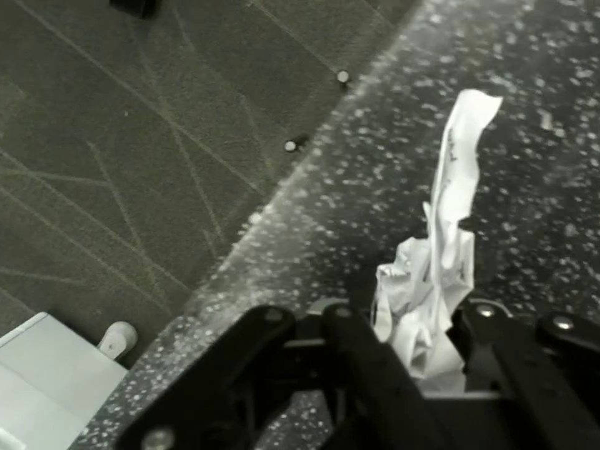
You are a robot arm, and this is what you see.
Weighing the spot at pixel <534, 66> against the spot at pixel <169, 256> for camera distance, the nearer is the spot at pixel <534, 66>.
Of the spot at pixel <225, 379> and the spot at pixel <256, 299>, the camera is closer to the spot at pixel <225, 379>.
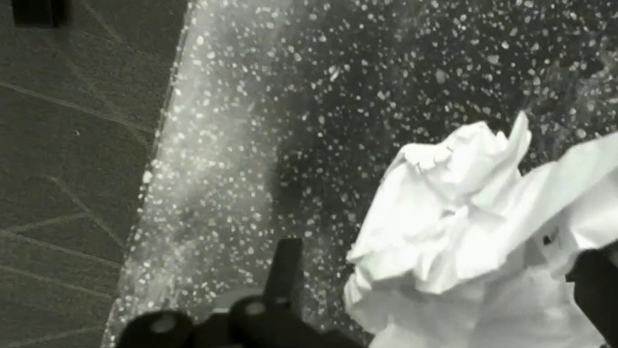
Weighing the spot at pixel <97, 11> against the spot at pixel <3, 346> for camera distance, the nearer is the spot at pixel <97, 11>.
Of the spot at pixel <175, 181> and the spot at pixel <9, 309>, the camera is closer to the spot at pixel <175, 181>.
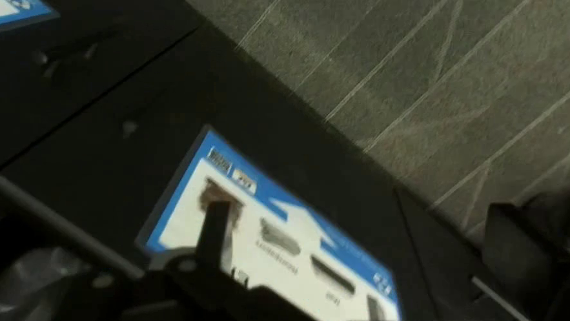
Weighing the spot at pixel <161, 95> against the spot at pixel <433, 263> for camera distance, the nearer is the spot at pixel <161, 95>.
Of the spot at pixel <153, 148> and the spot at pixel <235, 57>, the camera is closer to the spot at pixel <153, 148>.
